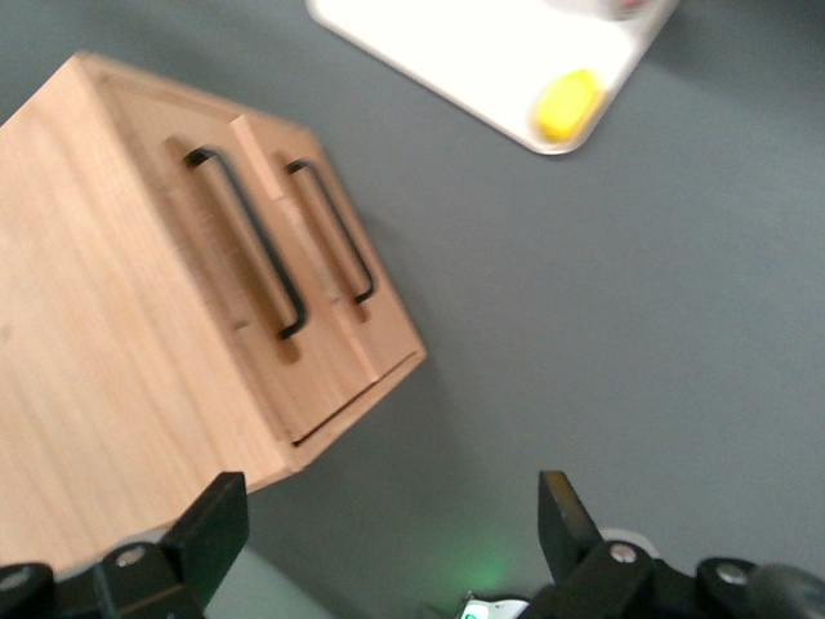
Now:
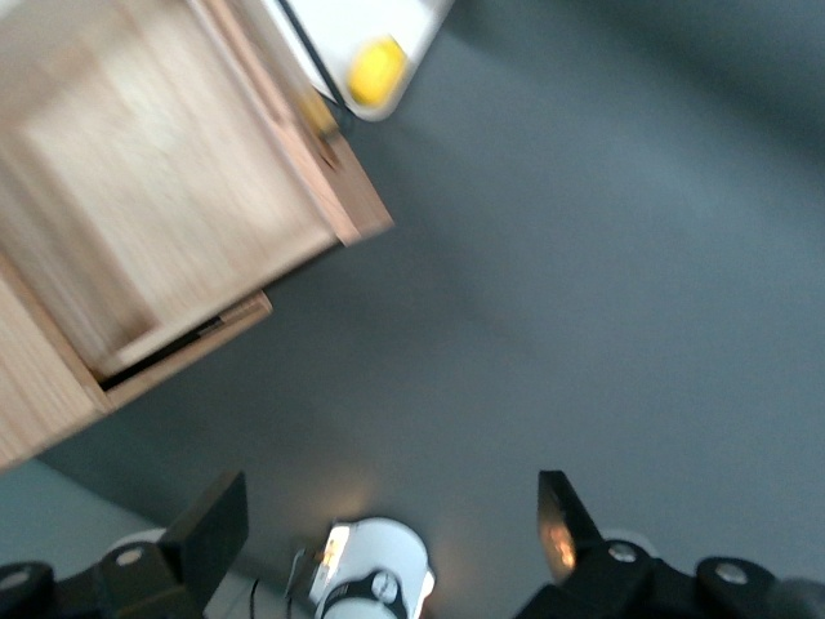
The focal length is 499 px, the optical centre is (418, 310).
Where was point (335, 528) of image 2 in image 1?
[471, 604]
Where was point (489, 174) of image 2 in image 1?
[689, 217]
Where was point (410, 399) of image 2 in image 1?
[571, 466]
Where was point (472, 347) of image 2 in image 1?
[652, 413]
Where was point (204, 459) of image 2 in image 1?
[333, 509]
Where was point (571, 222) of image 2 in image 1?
[791, 275]
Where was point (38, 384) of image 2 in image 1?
[229, 434]
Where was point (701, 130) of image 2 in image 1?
out of view
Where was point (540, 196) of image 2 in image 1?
[753, 244]
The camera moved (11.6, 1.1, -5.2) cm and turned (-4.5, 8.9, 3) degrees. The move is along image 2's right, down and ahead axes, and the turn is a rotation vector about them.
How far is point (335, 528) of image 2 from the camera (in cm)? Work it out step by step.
Same point in image 1: (471, 604)
Lens distortion: small
Corrected for the turn = (471, 604) rotated by (4.5, -8.9, -3) degrees = (406, 551)
Disparity in x = 406 − 335 = 71 px
Pixels from centre = 406 − 418 = -12 px
Depth = (focal length × move right − pixels from centre × move ahead) ÷ disparity = (499 × 11.6 − (-12) × (-5.2)) ÷ 71 = (5788.4 − 62.4) ÷ 71 = 5726 ÷ 71 = 80.6 cm
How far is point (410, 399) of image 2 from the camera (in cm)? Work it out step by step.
Same point in image 1: (571, 466)
Lens distortion: small
Corrected for the turn = (571, 466) rotated by (4.5, -8.9, -3) degrees = (494, 414)
Disparity in x = 494 − 410 = 84 px
Pixels from centre = 494 − 418 = 76 px
Depth = (focal length × move right − pixels from centre × move ahead) ÷ disparity = (499 × 11.6 − 76 × (-5.2)) ÷ 84 = (5788.4 − (-395.2)) ÷ 84 = 6183.6 ÷ 84 = 73.6 cm
